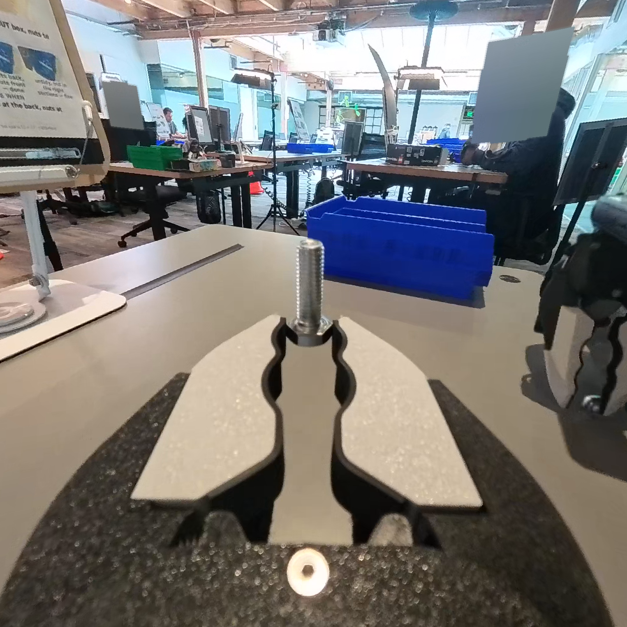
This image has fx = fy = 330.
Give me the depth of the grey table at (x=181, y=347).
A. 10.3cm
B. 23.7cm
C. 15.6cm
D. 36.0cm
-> D
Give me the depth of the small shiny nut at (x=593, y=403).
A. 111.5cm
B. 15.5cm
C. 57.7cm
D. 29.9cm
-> D
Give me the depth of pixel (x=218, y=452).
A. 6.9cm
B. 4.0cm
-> A
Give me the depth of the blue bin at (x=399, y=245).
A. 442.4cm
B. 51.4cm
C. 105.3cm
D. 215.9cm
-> B
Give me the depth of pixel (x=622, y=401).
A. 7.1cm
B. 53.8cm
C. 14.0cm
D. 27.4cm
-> D
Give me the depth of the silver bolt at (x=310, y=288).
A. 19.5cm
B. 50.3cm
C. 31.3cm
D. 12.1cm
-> D
